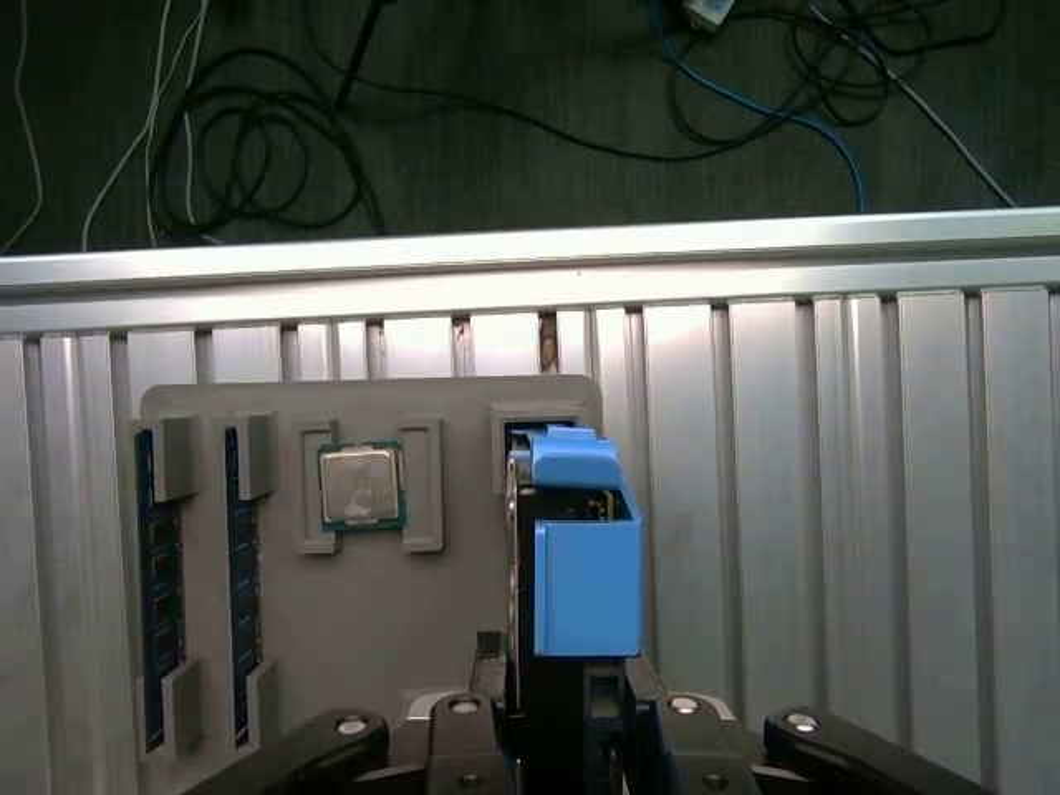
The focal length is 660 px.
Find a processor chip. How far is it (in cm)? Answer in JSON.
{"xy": [361, 496], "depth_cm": 28.2}
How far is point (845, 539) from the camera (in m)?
0.31
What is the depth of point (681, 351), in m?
0.30
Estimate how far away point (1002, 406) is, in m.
0.30
